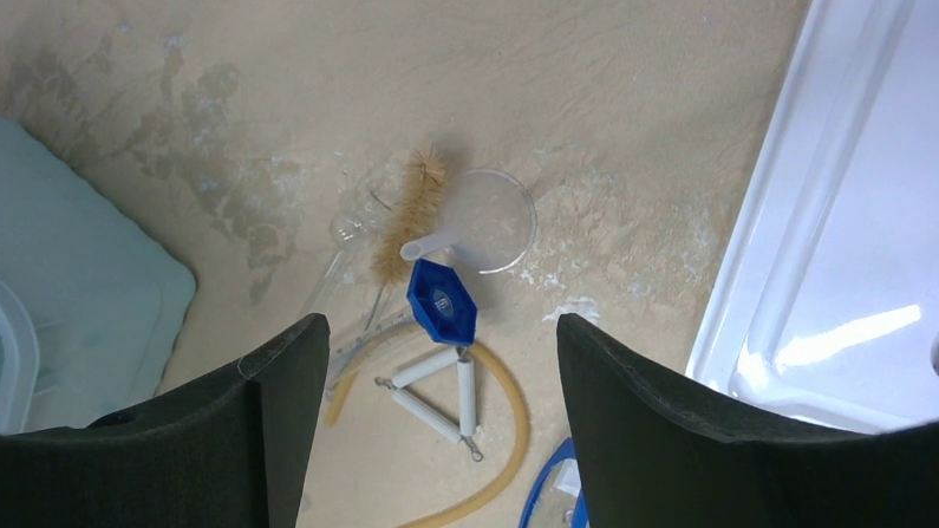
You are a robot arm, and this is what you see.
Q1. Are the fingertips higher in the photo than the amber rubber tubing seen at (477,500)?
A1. Yes.

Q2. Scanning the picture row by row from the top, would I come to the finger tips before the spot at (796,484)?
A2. Yes.

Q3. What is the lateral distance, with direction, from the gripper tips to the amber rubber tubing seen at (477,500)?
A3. Right 2 cm.

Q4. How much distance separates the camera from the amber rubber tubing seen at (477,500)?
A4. 35 cm.

